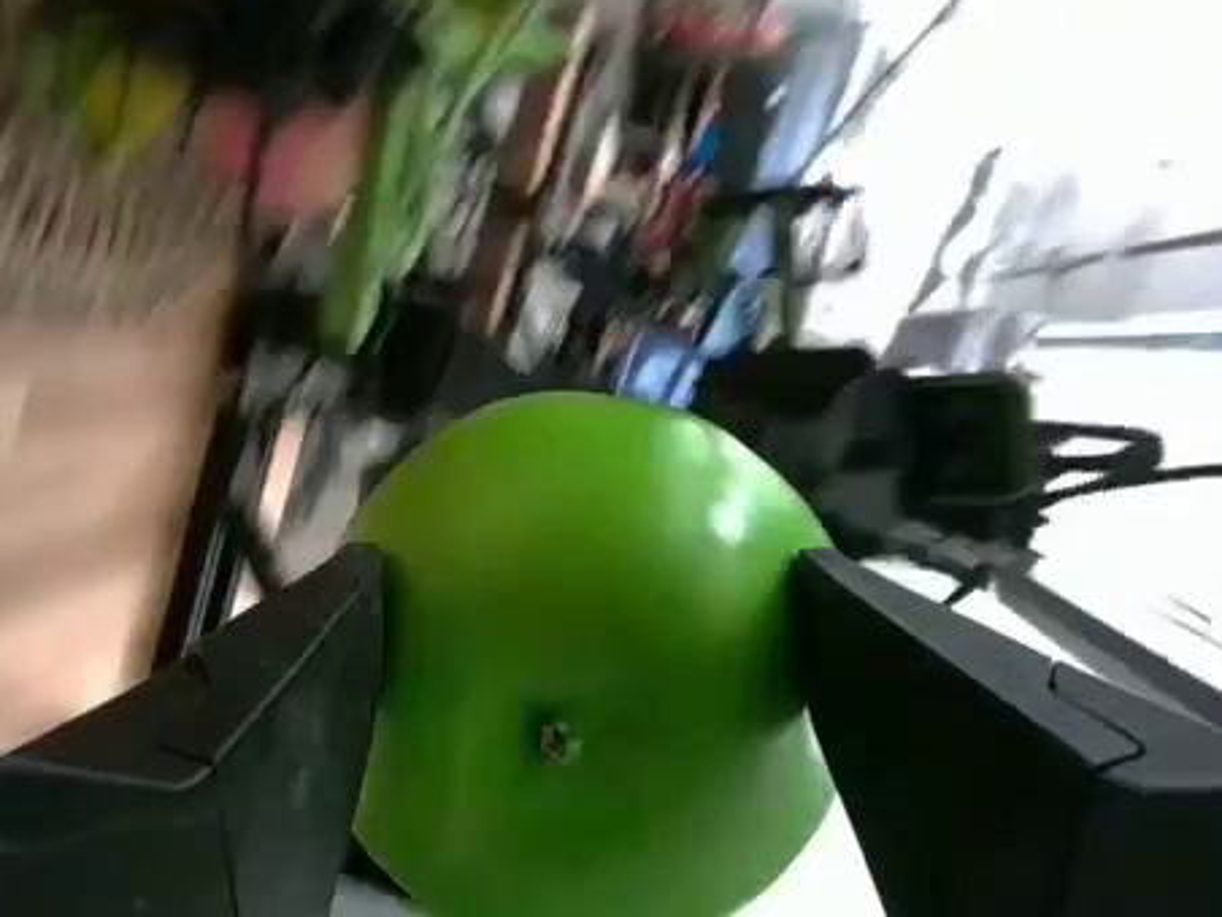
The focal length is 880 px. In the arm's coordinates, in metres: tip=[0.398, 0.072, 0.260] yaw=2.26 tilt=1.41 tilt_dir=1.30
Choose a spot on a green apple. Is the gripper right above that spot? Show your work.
Green apple: pixel (601, 785)
Going straight down, the gripper lands: left of the image
Error right in the image ≈ -0.022 m (as if seen from straight overhead; perspective puts the point's pixel right of the landing spot)
Error up in the image ≈ 0.012 m
Image right, in the arm's axes = (cos(yaw), sin(yaw)) = (cos(2.26), sin(2.26)) = (-0.636, 0.772)
Image up, in the arm's axes = (-sin(yaw), cos(yaw)) = (-0.772, -0.636)
Move = error right × image right + error up × image up = -0.022 × (-0.636, 0.772) + 0.012 × (-0.772, -0.636) = (0.005, -0.025) m
Target = tip + move = (0.398, 0.072) + (0.005, -0.025) = (0.403, 0.047) m
Length of the move = √(0.005² + (-0.025)²) = 0.025 m
Lined up (within 0.02 m)? 0.025 ≥ 0.02, so no
